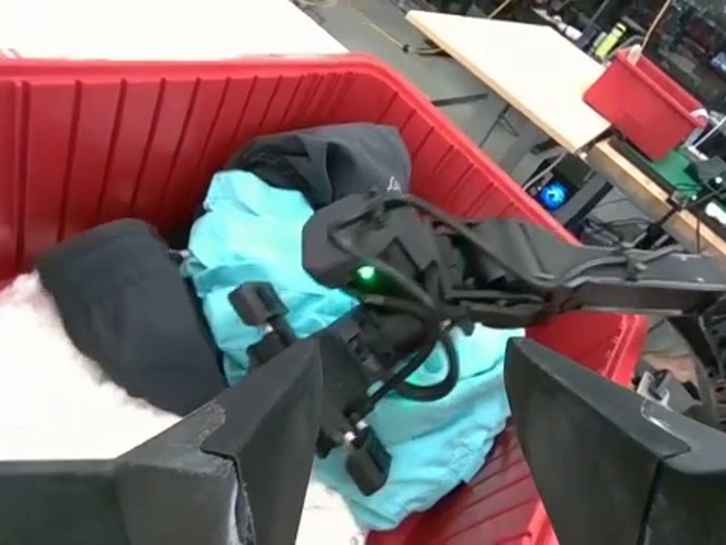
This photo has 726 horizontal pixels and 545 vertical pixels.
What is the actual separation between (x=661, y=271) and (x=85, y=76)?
43.6cm

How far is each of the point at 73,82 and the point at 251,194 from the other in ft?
0.526

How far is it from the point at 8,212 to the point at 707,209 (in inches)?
82.70

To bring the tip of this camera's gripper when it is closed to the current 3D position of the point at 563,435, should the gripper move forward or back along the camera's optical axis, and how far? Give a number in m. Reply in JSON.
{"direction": "back", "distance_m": 0.030}

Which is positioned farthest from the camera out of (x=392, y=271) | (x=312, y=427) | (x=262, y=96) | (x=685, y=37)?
(x=685, y=37)

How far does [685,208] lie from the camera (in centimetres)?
172.4

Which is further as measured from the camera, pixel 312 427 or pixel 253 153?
pixel 253 153

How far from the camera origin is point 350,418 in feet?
1.089

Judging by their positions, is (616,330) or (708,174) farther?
(708,174)

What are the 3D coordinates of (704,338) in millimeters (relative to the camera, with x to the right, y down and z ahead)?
(294, 57, 415)

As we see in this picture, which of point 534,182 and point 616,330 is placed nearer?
point 616,330

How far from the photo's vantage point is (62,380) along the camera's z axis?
35.6 cm

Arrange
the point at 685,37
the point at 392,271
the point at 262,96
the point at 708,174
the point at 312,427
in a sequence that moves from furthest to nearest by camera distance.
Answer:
the point at 685,37
the point at 708,174
the point at 262,96
the point at 392,271
the point at 312,427

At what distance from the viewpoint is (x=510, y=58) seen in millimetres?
1973

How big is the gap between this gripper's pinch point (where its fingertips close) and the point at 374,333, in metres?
0.223

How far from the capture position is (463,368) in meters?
0.377

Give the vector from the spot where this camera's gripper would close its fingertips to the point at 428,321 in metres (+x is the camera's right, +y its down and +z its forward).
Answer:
(0.032, 0.012, 0.216)

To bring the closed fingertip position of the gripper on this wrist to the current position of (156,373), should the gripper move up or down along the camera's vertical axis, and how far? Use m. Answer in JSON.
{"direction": "down", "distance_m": 0.056}

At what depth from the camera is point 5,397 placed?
329mm

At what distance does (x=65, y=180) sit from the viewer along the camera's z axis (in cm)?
36.3

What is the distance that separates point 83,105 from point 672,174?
2.117 metres

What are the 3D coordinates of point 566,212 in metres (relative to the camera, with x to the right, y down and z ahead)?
(0.832, -0.244, 1.995)

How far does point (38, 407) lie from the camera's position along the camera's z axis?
33.5 centimetres

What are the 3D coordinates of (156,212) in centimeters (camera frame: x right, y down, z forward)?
(-19.8, -5.7, 47.1)

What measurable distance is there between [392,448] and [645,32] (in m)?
4.006

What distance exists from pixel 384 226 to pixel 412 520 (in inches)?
11.06

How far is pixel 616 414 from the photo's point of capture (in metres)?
0.068
